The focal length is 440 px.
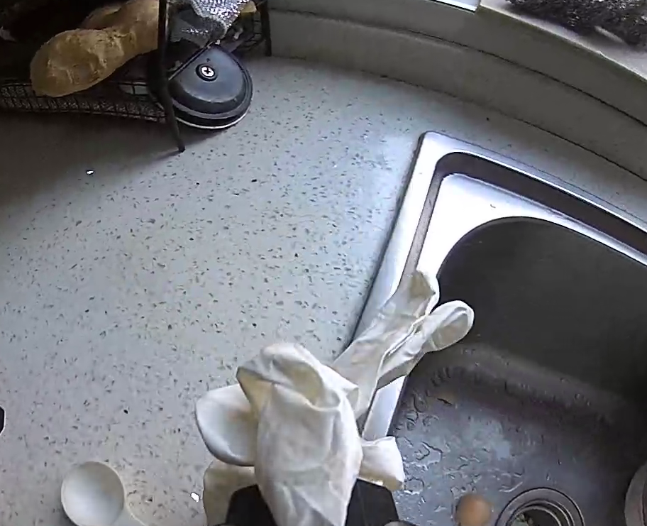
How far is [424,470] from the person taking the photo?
0.345 m

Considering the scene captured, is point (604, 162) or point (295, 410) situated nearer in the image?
point (295, 410)

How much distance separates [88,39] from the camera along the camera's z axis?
0.226m

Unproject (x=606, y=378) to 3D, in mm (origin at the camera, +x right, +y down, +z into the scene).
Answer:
(288, 103, 356)

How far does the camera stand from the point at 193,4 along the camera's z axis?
0.241 m

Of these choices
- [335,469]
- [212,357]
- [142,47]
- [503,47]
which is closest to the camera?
[335,469]

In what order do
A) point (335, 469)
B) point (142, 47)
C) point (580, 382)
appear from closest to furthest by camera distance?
point (335, 469) → point (142, 47) → point (580, 382)

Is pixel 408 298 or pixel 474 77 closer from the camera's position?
pixel 408 298

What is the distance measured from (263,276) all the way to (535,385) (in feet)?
1.034

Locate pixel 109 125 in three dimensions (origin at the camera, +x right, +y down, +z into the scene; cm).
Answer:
(-17.6, -12.3, 32.1)

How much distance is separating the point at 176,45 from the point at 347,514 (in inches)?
11.54

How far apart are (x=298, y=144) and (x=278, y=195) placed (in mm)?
54

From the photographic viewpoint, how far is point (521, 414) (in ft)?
1.233

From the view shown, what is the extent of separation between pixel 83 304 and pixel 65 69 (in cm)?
15.7

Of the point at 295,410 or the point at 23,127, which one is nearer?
the point at 295,410

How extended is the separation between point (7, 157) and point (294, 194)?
274mm

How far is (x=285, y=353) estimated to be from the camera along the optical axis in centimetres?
10.1

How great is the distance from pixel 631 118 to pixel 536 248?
154 mm

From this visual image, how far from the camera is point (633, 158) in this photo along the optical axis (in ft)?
0.978

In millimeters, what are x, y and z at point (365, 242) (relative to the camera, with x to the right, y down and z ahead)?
(24, -12, 247)

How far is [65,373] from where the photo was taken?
0.192 metres

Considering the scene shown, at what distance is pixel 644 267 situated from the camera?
0.259 metres

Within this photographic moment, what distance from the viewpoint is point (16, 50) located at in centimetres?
29.3
